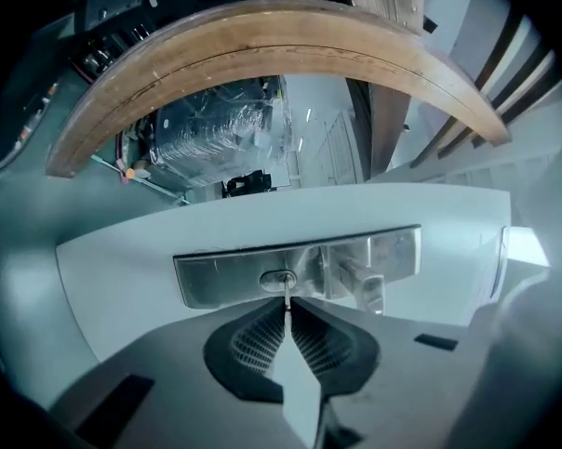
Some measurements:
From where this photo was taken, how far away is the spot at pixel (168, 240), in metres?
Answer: 0.153 m
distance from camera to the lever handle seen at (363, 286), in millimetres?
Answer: 111 mm
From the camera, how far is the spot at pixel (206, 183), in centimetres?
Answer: 112.5 cm
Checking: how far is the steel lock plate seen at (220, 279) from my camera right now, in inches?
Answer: 5.9 in
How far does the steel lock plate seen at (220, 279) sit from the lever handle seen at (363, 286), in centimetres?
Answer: 15.2 cm
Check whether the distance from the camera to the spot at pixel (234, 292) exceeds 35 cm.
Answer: No
